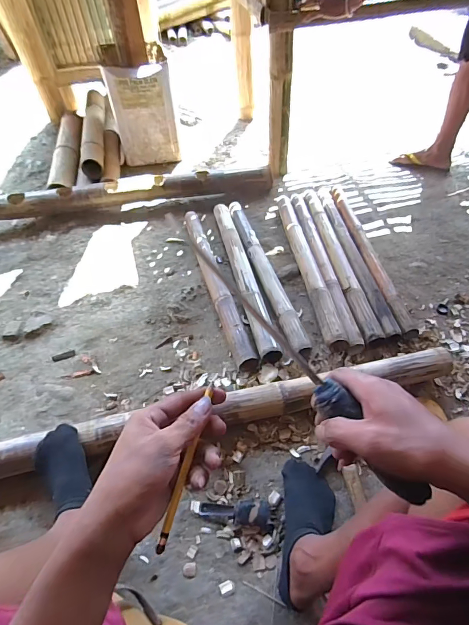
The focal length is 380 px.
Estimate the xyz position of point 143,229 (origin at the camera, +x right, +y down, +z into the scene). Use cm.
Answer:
(-30.5, -28.6, 133.7)

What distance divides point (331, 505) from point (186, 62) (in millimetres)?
2593

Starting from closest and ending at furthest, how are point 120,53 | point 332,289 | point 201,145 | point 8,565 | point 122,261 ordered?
point 8,565 < point 332,289 < point 122,261 < point 120,53 < point 201,145

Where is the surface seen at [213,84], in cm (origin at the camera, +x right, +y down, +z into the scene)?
(-9.8, -124.8, 210.4)

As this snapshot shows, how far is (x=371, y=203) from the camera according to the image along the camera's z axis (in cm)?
132.7

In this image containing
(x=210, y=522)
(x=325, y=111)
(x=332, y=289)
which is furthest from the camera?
(x=325, y=111)

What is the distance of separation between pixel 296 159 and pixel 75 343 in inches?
44.43

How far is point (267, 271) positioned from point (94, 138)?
3.170 ft

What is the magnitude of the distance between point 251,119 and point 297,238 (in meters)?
0.904

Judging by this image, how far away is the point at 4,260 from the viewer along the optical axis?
126.2cm

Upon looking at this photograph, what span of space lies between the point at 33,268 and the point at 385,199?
1222 millimetres

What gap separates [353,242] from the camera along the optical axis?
45.22 inches

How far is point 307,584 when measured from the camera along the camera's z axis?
22.33 inches

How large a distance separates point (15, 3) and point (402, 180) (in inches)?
59.69

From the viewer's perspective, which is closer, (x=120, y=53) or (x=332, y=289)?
(x=332, y=289)

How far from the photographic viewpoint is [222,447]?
31.78 inches

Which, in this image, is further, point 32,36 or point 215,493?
point 32,36

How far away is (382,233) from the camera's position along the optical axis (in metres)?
1.251

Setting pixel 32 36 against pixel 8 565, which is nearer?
pixel 8 565

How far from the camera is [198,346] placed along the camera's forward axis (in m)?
0.980

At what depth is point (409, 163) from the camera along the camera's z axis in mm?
1492

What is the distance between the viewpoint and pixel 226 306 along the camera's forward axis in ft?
3.243

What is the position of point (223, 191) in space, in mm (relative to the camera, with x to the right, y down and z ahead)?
(-28, -439, 1390)
